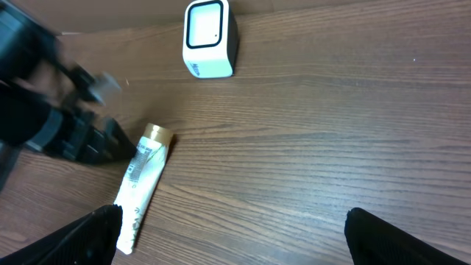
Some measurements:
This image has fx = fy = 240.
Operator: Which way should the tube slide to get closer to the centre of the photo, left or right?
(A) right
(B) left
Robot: (A)
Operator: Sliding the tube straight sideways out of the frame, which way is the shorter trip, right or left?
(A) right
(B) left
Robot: (B)
